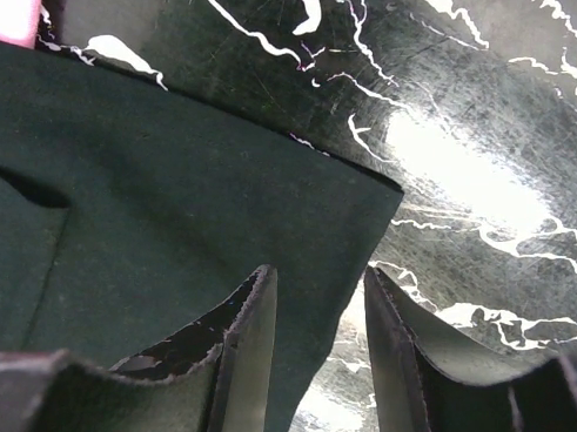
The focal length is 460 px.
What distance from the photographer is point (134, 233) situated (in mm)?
217

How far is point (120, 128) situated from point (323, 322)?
0.13 metres

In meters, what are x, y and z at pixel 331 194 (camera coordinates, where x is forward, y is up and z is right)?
(0.201, 0.009, 0.019)

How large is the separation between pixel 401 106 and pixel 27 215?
17.3cm

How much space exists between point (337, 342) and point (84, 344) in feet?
0.42

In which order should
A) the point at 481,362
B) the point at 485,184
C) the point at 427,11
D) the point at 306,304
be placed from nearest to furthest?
the point at 481,362
the point at 427,11
the point at 485,184
the point at 306,304

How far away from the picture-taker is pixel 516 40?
171 millimetres

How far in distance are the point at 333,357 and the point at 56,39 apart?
18.9 cm

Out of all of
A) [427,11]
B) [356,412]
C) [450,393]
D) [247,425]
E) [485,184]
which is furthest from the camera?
[356,412]

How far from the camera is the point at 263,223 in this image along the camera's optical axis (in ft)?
0.69

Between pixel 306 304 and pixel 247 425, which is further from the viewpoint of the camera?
pixel 306 304

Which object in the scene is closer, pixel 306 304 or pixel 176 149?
pixel 176 149

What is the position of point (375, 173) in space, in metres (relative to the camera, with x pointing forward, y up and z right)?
(0.196, 0.018, 0.037)

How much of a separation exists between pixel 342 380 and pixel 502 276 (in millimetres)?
97

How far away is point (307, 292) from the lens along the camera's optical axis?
0.723 feet

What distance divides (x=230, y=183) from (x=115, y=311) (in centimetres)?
9.1

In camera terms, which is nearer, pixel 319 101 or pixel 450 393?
pixel 450 393

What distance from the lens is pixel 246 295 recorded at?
0.392ft

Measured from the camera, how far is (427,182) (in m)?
0.20

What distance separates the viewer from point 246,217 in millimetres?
209

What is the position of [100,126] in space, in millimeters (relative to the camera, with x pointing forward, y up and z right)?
(201, 38, -79)

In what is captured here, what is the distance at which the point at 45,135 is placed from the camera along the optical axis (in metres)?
0.20

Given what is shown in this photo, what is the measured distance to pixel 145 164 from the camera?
20.5 centimetres
